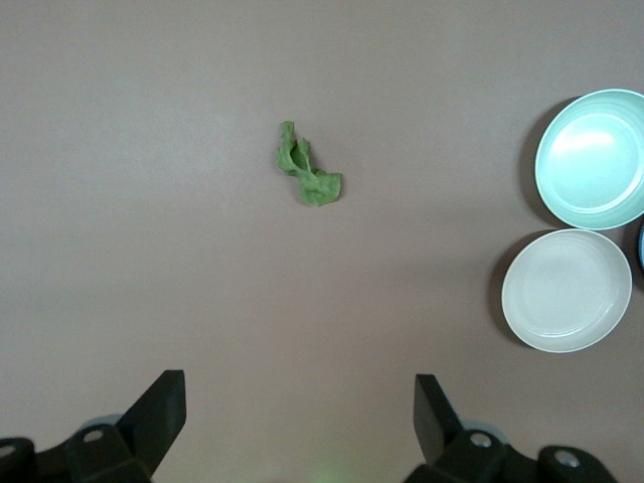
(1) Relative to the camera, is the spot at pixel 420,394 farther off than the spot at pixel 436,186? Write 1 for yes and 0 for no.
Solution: 0
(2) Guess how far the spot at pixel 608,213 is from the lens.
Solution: 57.8 cm
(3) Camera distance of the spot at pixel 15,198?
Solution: 59.4 cm
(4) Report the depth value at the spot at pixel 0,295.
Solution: 62.3 cm
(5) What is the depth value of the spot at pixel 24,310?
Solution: 62.7 cm
